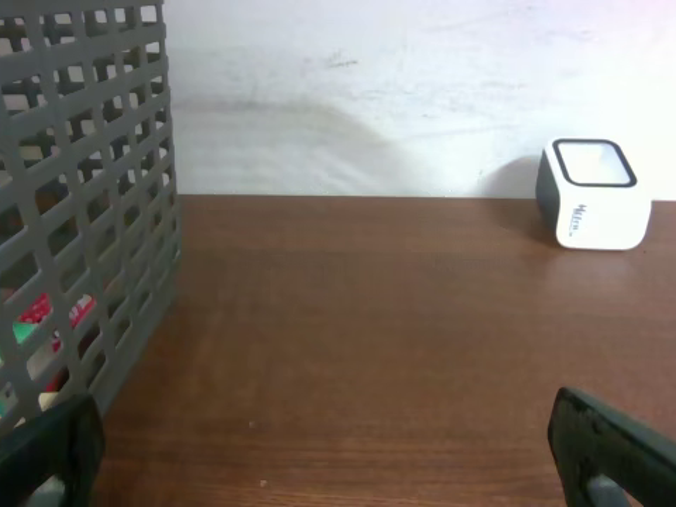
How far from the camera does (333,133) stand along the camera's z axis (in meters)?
0.606

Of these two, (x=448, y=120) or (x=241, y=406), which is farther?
(x=448, y=120)

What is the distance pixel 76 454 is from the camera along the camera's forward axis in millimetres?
87

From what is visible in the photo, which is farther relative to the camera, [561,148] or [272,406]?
[561,148]

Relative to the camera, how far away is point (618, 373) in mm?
342

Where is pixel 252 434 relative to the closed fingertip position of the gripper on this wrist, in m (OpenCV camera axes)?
(-0.053, 0.083, 0.198)

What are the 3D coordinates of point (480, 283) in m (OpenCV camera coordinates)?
(0.138, 0.029, 0.445)

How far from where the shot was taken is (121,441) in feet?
0.941

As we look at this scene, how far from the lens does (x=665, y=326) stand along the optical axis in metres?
0.391

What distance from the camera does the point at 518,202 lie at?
0.613 meters

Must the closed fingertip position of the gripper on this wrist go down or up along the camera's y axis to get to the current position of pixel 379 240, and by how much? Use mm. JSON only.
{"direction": "up", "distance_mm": 49}

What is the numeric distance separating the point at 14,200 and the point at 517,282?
0.408m

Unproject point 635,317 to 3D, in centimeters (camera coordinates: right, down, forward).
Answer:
(26.0, 5.6, 40.0)

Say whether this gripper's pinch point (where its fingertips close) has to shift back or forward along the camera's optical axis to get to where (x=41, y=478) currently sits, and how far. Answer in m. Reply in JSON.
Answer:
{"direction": "back", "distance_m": 0.017}

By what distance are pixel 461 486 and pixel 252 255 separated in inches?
12.16

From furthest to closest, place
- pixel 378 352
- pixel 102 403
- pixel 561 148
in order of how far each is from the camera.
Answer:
pixel 561 148 → pixel 378 352 → pixel 102 403

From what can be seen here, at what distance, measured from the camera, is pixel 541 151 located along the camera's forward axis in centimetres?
59.4

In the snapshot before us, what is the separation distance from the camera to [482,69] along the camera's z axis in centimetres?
55.1

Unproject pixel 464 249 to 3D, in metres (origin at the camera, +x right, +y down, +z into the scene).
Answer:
(0.138, -0.004, 0.503)

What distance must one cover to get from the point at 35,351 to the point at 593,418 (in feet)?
0.742

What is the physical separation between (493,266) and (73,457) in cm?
43.9

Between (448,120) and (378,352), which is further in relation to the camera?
(448,120)

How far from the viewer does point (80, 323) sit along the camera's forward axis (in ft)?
0.827

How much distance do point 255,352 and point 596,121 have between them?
501 mm

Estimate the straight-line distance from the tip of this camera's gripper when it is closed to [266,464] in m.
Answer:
0.207

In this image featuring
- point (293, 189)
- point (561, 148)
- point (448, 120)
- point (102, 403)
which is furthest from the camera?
point (293, 189)

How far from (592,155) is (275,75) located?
38.8 centimetres
